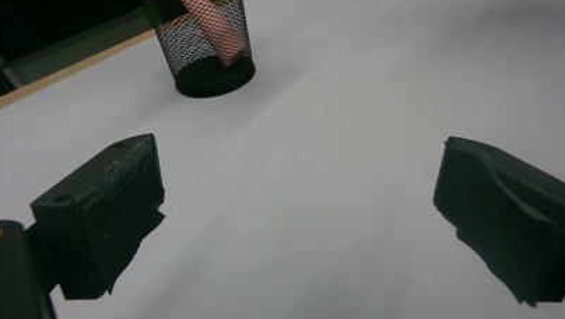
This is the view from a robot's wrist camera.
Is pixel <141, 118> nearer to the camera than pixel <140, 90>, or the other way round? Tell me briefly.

Pixel <141, 118>, by the look of it.

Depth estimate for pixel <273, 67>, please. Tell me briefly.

Close to 31.6 cm.

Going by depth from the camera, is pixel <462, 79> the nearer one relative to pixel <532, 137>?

No.

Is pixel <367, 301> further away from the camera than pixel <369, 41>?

No.

